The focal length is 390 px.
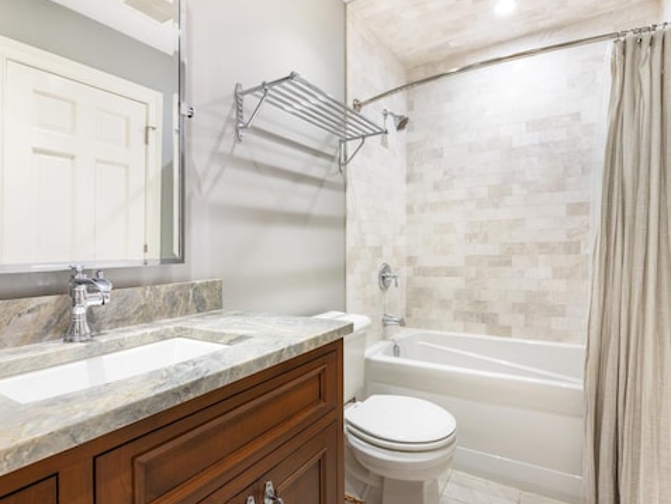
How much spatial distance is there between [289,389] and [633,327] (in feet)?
4.59

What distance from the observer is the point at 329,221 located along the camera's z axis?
2.10 m

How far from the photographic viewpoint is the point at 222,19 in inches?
57.7

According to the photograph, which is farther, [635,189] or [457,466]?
[457,466]

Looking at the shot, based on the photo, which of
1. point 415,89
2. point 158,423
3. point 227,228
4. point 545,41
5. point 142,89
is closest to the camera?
point 158,423

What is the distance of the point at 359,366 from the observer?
188 centimetres

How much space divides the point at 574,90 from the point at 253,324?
2440 mm

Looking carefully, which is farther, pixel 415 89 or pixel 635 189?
pixel 415 89

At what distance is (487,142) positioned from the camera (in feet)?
8.76

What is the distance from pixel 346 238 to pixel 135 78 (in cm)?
134

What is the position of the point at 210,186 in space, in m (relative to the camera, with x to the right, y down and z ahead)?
(-0.45, -0.24, 1.40)

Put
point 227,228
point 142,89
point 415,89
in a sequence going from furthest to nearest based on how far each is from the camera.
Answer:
point 415,89, point 227,228, point 142,89

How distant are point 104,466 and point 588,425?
1.80m

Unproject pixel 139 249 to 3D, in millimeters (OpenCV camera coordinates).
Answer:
(-593, -6, 1173)

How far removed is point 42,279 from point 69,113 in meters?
0.44

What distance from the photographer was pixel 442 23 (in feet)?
7.98

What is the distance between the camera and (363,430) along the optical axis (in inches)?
59.1

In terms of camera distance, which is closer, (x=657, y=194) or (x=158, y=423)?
(x=158, y=423)

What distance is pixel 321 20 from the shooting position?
2.06 metres

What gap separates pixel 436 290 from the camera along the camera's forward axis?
2.84m

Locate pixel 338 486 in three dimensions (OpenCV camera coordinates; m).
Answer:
(0.01, 0.64, 1.05)

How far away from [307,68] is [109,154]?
3.79 feet

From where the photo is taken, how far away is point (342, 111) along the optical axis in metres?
1.90
